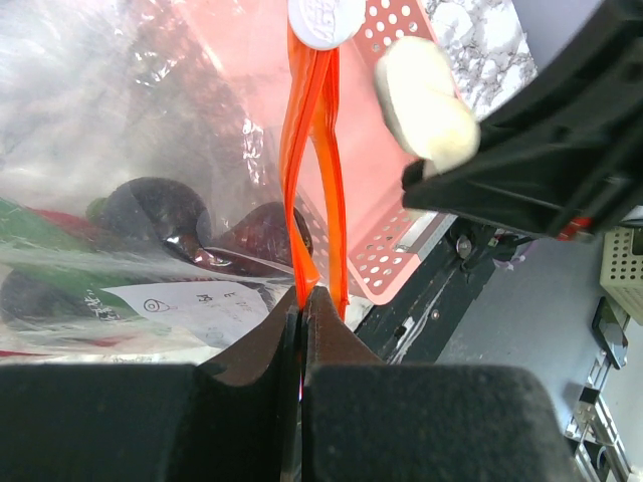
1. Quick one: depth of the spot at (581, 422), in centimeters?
The camera is 72.7 centimeters from the spot at (581, 422).
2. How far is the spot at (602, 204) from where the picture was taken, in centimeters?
About 18.0 centimeters from the camera.
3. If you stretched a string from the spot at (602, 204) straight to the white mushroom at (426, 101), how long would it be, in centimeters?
They're about 9.5 centimeters apart.
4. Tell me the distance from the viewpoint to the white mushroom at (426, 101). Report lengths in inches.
It's 6.9 inches away.
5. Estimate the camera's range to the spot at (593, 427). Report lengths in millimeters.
Estimated at 747 millimeters.
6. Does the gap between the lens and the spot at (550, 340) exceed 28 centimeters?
Yep.
